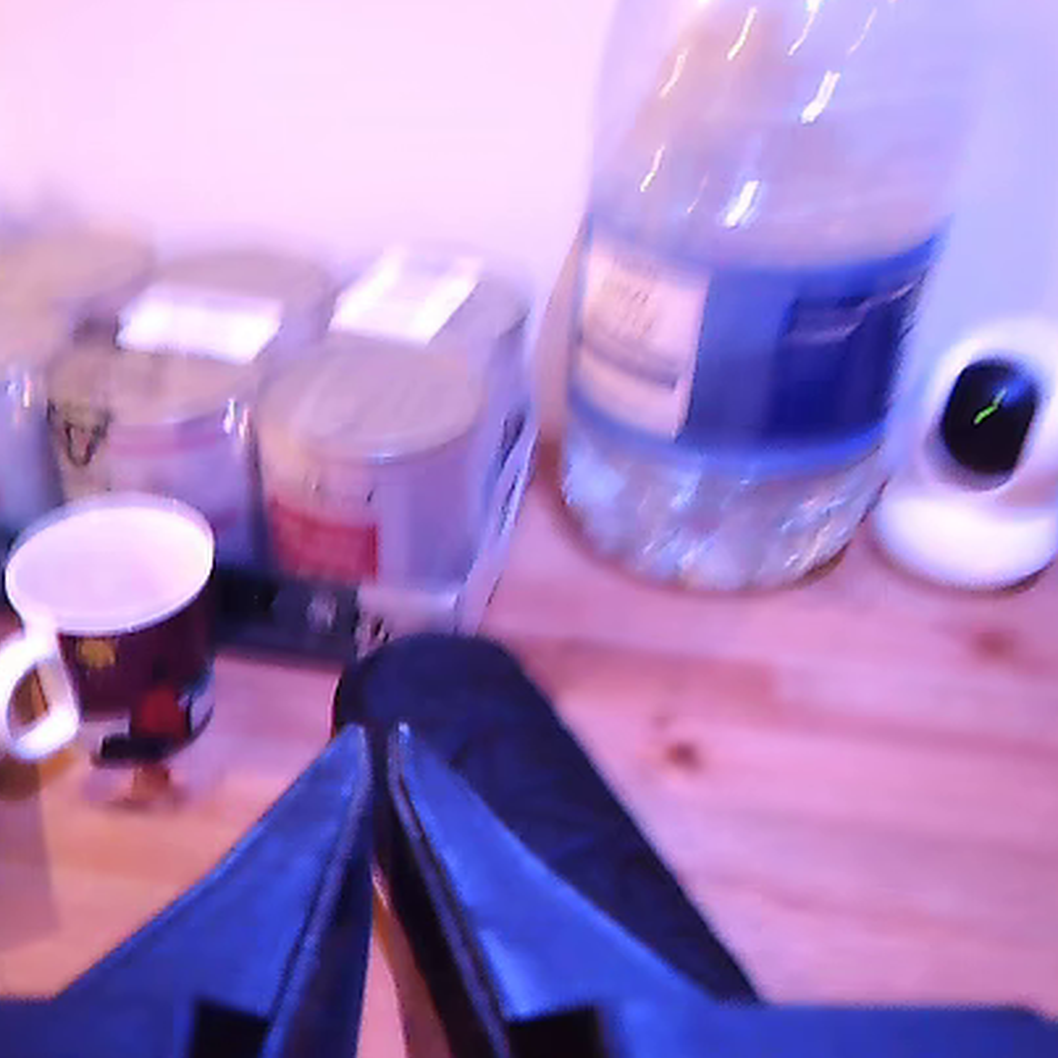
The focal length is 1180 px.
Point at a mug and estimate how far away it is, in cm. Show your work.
Pixel: (106, 578)
Endpoints: (23, 626), (212, 629)
Apparent size = √((212 − 23)² + (629 − 626)²) = 189 px
Real size ≈ 7.4 cm
Distance = focal length × real size / apparent size = 1180 × 7.4 / 189 = 46.2 cm
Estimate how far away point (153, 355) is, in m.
0.545
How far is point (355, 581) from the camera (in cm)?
50.8
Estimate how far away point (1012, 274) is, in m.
0.591
